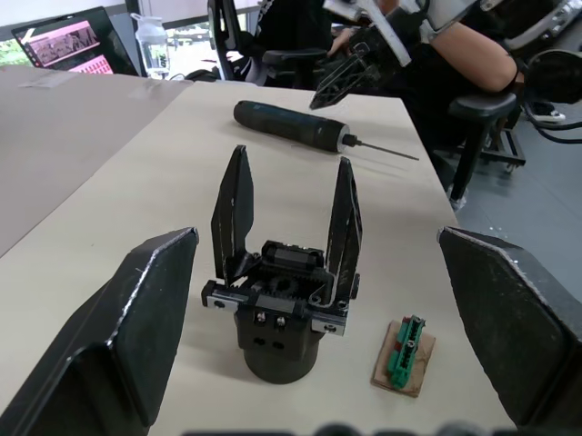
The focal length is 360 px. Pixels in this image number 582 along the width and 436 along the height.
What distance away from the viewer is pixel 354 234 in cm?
15.8

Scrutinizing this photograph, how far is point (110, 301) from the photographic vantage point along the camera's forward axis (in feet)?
0.208

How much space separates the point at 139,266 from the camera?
0.232ft

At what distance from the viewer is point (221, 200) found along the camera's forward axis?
0.160 metres

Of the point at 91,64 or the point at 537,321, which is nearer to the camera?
the point at 537,321

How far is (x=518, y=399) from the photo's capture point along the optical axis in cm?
6.8

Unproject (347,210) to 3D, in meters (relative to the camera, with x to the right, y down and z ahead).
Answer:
(0.024, -0.002, 0.152)

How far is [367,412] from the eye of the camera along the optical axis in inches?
7.91

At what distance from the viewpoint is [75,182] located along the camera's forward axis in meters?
0.375

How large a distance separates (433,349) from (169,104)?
50.8cm

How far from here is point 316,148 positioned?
0.461 metres

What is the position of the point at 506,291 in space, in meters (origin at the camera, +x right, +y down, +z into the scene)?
(0.043, 0.015, 0.071)

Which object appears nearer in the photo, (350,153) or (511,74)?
(350,153)

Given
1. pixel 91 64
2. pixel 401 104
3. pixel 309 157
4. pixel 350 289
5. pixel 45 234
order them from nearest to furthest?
pixel 350 289
pixel 45 234
pixel 309 157
pixel 401 104
pixel 91 64

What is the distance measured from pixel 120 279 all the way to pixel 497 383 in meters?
0.080

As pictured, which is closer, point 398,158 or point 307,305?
point 307,305

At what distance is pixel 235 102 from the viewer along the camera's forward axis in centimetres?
58.5

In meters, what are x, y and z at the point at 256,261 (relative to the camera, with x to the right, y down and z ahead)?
(-0.019, 0.026, 0.203)

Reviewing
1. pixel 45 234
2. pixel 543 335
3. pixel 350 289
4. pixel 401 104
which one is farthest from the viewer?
pixel 401 104

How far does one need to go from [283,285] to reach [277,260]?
0.015 metres

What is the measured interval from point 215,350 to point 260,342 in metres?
0.056

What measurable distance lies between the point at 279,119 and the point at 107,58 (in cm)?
73.2

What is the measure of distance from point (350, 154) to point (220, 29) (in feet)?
2.723
